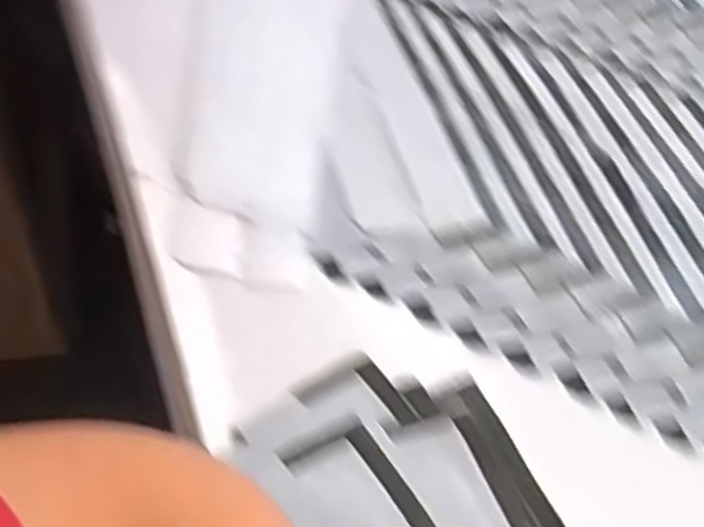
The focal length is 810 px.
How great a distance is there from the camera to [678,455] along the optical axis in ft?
1.30

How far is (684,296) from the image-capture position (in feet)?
1.44

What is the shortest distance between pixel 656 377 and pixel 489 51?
249 millimetres

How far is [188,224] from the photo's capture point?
43.4 centimetres

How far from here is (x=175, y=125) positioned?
1.544 feet

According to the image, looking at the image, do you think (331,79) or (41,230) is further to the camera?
(41,230)

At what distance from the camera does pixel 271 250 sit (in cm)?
43.4

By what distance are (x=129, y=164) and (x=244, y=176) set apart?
6.6 cm

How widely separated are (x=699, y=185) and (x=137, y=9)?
36.6 cm

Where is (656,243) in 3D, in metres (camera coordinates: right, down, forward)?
(0.164, -0.011, 0.460)

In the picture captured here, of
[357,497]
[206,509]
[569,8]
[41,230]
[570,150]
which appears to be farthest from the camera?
[41,230]

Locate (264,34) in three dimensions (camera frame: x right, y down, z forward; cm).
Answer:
(-5.7, -14.8, 52.8)

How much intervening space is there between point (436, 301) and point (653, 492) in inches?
5.21

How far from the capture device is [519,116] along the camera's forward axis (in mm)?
512

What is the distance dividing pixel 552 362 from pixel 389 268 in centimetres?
9.4

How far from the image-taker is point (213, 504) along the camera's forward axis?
0.19m

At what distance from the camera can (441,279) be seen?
0.43 m

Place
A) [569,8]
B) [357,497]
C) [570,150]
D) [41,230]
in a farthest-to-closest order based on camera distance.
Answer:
[41,230] > [569,8] > [570,150] > [357,497]

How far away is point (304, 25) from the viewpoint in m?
0.54

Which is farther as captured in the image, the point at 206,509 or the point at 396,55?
the point at 396,55

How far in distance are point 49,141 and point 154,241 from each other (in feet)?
1.98

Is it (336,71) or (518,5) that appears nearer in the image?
(336,71)

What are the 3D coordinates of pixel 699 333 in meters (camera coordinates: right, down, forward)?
(0.173, 0.035, 0.427)
